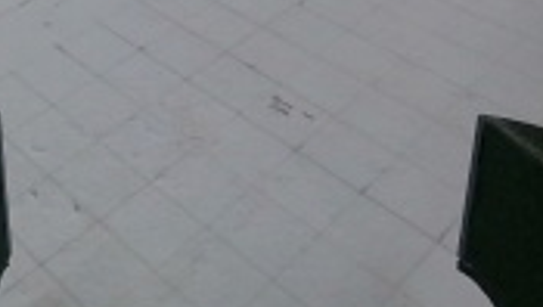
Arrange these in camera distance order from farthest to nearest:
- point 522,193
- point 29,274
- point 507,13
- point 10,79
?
point 507,13 > point 10,79 > point 29,274 > point 522,193

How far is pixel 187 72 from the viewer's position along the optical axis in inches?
8.99

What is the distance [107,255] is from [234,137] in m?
0.06

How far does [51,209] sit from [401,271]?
0.313 feet

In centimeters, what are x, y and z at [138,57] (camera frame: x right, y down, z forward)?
(-4.7, -3.4, 23.2)

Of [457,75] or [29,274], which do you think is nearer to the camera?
[29,274]

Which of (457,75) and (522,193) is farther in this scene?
(457,75)

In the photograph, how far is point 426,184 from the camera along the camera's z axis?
20.2 centimetres

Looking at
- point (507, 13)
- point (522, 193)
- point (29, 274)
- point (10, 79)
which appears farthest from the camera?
point (507, 13)

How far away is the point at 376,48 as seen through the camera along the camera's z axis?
0.805ft

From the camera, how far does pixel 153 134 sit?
20.7 centimetres

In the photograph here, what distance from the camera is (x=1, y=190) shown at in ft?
0.30

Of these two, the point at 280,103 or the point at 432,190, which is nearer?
the point at 432,190

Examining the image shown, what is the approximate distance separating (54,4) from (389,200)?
0.15 meters

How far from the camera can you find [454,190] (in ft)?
0.66

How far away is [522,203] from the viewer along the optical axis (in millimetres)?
94

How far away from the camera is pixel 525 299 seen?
0.306ft

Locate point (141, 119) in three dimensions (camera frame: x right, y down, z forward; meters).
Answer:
(-0.042, -0.011, 0.211)

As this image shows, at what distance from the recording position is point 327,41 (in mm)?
246

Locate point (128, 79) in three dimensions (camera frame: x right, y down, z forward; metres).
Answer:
(-0.049, -0.025, 0.224)

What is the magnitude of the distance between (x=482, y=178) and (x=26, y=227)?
0.12 meters

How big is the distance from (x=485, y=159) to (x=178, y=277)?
0.308 ft

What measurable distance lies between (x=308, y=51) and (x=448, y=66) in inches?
1.88
